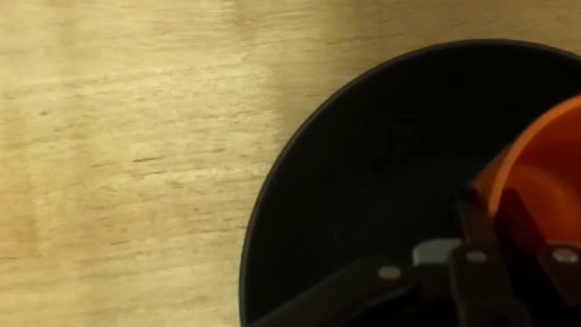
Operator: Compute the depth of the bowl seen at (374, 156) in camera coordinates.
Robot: approx. 24.4 cm
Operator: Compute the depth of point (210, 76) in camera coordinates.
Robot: approx. 28.5 cm
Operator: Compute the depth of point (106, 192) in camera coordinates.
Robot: approx. 29.1 cm
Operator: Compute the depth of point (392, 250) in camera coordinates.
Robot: approx. 25.8 cm
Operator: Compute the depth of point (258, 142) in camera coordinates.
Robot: approx. 28.3 cm
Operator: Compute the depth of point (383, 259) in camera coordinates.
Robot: approx. 12.2 cm
